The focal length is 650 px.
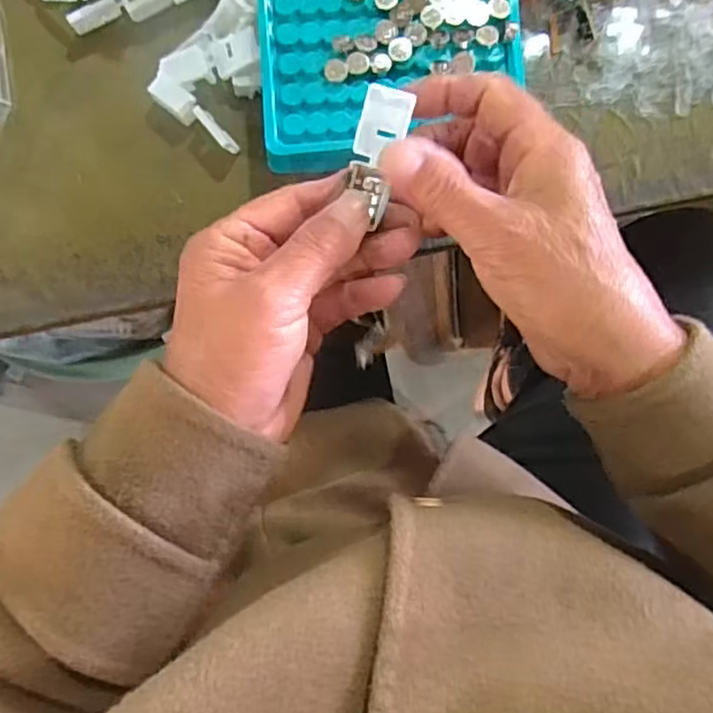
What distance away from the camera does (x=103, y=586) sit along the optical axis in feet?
0.764

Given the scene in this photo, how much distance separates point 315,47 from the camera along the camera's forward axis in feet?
1.064

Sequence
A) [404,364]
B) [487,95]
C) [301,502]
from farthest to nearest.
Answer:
[404,364] > [301,502] > [487,95]

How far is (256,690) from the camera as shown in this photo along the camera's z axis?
0.623 ft

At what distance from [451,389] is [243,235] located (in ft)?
2.649

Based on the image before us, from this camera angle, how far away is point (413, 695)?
20.5 cm

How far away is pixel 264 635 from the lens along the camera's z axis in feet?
0.662

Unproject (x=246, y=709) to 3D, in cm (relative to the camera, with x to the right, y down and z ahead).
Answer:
(-3.1, 9.9, 18.6)

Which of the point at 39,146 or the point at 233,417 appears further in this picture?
the point at 39,146

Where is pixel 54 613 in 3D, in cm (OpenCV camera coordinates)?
(-10.6, 9.0, 23.0)

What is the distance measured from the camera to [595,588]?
0.237 meters

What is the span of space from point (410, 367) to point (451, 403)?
87 millimetres

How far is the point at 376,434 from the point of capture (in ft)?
1.409

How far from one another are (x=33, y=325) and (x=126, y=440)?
14.1 cm

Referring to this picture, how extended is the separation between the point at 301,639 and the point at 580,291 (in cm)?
15.0

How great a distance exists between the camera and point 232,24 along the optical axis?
341 mm

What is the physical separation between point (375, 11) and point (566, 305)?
0.622 ft

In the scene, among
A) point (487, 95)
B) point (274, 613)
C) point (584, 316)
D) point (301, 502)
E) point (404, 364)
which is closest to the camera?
point (274, 613)

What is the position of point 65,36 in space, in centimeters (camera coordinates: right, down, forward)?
(-15.8, -17.3, 35.1)

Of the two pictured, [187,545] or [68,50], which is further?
[68,50]

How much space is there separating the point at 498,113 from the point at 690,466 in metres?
0.154

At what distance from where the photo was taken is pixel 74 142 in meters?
0.350

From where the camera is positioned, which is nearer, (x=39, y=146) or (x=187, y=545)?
(x=187, y=545)
